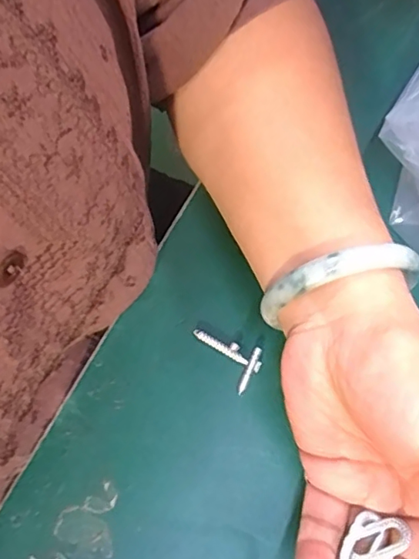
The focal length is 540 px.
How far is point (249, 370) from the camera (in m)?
0.266
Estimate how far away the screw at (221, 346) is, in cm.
27.4
